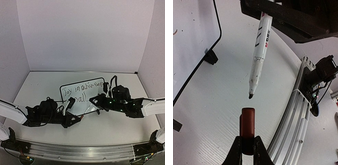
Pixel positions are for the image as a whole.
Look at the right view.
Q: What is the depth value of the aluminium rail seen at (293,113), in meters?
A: ~0.327m
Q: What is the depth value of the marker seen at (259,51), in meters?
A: ~0.087m
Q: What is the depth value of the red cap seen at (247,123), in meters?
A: ~0.089m
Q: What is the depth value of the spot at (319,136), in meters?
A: ~0.358m
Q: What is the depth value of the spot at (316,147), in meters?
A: ~0.322m
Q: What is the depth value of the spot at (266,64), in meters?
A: ~0.376m
